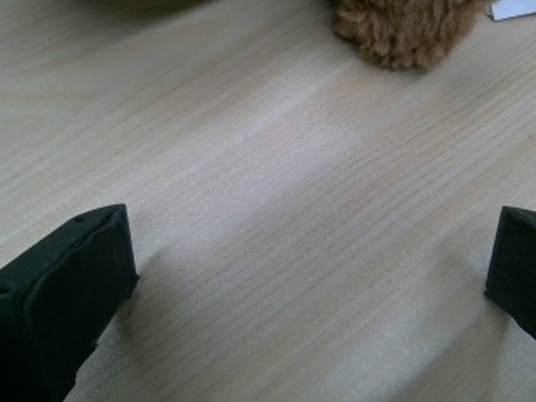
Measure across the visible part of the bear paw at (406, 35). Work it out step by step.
True size ≈ 4.6 cm
Opposite edges: (335, 35), (466, 35)
Apparent size = 466 − 335 = 131 px
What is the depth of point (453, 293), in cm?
9.7
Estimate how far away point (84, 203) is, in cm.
10.8
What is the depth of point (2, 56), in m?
0.134
